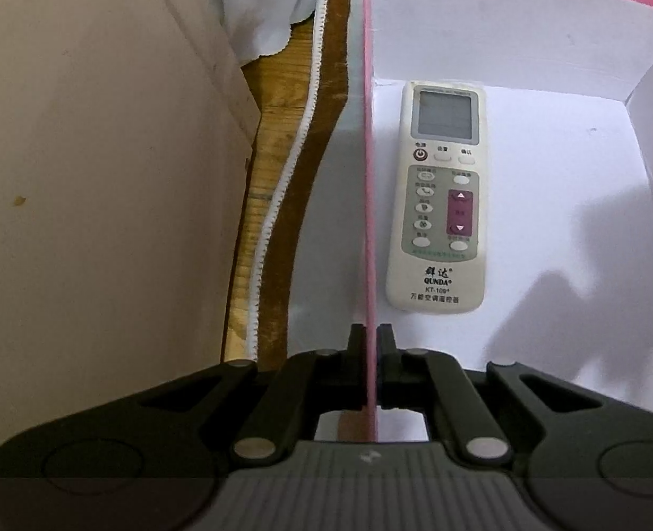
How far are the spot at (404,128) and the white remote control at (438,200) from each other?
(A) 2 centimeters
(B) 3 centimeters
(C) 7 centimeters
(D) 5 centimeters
D
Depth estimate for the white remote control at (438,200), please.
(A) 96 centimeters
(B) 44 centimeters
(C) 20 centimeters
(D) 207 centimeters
C
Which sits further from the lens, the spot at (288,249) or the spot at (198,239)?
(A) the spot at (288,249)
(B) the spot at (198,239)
A
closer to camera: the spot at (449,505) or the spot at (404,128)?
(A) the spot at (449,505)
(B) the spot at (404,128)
A
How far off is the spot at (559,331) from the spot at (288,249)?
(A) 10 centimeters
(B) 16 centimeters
B
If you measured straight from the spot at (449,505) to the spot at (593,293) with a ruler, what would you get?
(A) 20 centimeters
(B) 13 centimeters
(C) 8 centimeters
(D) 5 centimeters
A
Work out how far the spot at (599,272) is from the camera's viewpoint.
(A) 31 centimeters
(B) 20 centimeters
B
